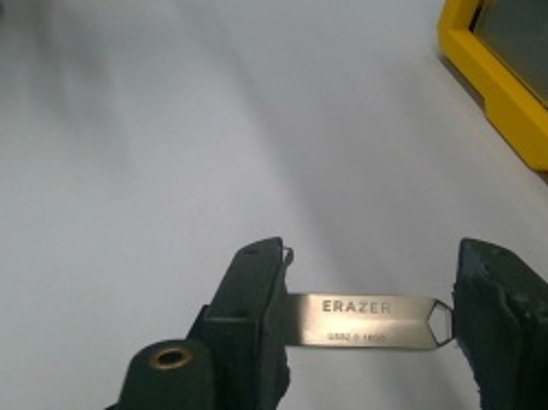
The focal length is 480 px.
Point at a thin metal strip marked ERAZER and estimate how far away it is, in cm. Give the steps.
Location: (364, 319)
Edges: (290, 320), (450, 324)
Span in the image = √((450 − 290)² + (324 − 320)²) = 160 px
Physical span ≈ 3.0 cm
Distance = focal length × physical span / span in the image = 480 × 3.0 / 160 = 9.0 cm
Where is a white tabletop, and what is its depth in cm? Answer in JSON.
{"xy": [86, 180], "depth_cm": 21.5}
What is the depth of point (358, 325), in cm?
8.8
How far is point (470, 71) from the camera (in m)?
0.302
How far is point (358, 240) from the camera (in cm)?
22.1
